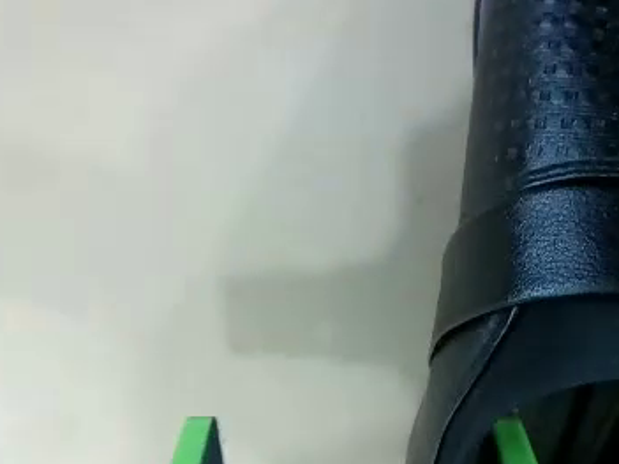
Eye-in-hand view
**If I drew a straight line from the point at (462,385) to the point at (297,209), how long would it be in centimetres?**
Around 9.5 cm.

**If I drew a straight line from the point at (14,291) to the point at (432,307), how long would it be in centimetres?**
Around 14.8 cm.

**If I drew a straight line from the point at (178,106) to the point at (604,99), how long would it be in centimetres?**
Around 12.3 cm.

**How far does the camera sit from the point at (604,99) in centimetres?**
About 11.9 cm.

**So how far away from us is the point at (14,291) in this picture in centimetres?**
It's roughly 21.8 cm from the lens.

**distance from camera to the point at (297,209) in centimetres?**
The camera is 19.8 cm from the point at (297,209).

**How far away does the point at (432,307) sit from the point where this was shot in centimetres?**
I'd say 20.2 cm.

